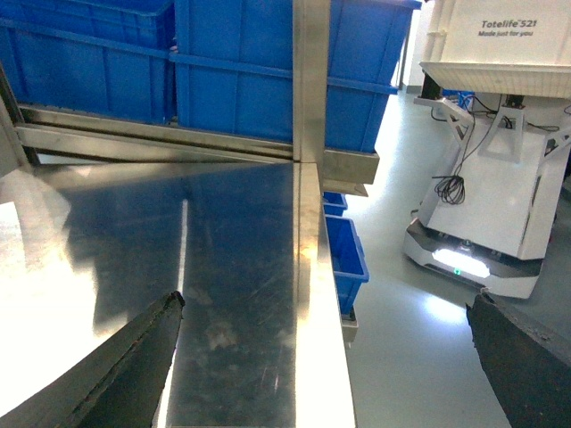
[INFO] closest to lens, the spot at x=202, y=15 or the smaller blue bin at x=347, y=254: the spot at x=202, y=15
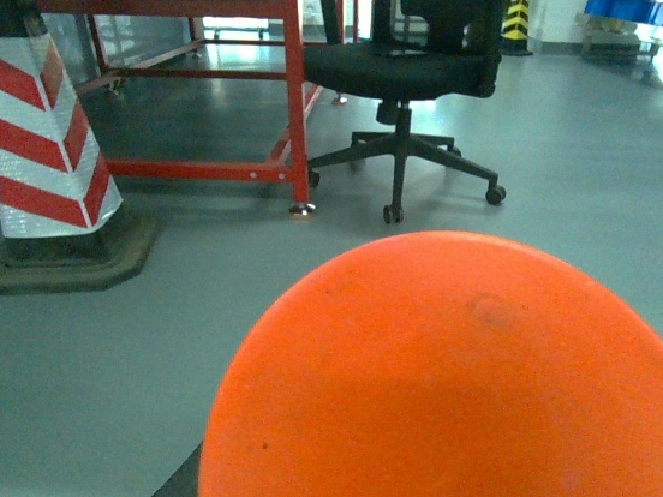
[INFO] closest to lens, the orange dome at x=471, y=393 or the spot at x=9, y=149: the orange dome at x=471, y=393
